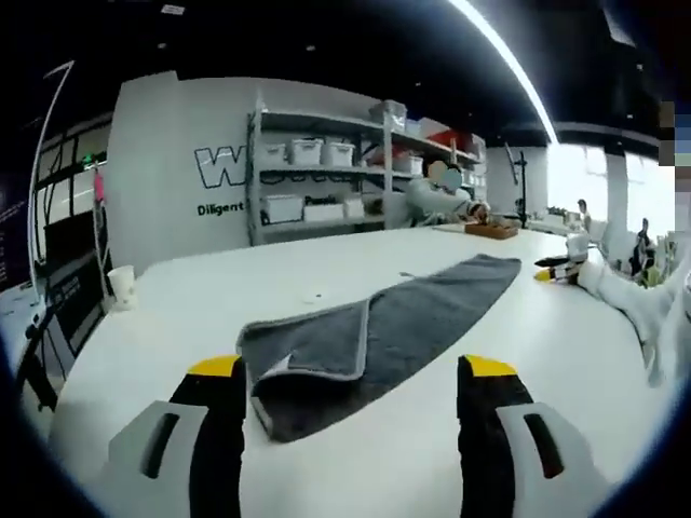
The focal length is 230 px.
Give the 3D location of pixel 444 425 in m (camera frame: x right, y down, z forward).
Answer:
(0.082, 0.145, 0.146)

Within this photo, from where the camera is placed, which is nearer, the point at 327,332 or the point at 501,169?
the point at 327,332

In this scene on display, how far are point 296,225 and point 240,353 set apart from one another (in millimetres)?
2057

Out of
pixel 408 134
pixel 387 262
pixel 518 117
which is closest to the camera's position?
pixel 387 262

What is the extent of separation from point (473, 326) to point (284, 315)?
0.30 meters

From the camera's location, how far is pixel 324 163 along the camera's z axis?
2.25 meters

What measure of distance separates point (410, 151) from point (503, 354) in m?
3.90

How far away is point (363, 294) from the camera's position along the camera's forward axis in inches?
17.15

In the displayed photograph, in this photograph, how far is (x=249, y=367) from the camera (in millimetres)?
215

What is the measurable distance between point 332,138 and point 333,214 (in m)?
1.11

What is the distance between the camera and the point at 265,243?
2.46 meters

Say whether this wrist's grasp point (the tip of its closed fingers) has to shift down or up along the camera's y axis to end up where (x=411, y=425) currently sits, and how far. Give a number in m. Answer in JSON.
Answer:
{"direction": "down", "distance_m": 0.093}

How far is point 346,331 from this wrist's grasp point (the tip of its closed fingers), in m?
0.18

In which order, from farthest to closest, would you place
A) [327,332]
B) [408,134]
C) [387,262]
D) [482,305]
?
[408,134] → [387,262] → [482,305] → [327,332]

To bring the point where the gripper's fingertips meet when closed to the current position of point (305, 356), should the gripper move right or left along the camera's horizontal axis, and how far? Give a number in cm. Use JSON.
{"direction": "left", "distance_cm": 4.9}

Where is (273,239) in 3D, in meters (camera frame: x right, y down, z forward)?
(-0.872, -0.219, 2.520)

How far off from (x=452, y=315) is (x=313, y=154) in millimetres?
2068

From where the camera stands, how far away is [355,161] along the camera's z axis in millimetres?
3027

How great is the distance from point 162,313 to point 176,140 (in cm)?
244.7

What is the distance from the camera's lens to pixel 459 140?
4.44m

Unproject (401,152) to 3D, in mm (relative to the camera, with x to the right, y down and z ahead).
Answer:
(829, -1706, 3367)

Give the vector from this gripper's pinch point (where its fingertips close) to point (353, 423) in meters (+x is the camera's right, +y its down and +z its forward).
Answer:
(0.006, 0.093, 0.036)

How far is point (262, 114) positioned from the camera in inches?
67.66

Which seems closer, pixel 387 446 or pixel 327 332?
pixel 387 446

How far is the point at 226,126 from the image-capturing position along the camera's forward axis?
1.99 m

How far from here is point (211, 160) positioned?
2.00 m

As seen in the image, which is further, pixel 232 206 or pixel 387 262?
pixel 232 206
